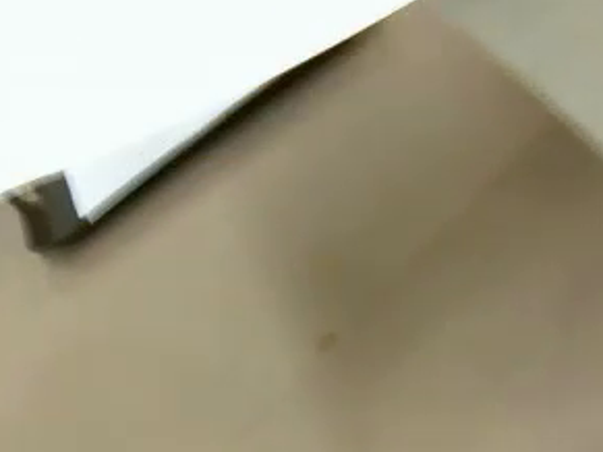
What's the camera depth reading for point column 212, row 415? [mm] A rough figure will do.
Answer:
520
Any idea how far point column 577, row 17 is from point column 506, row 274? [mm] A rough figure will do.
Answer:
1505
How far apart, point to point, are point column 212, row 415 and point column 204, row 202? [mm] A rough figure will do.
Answer:
203
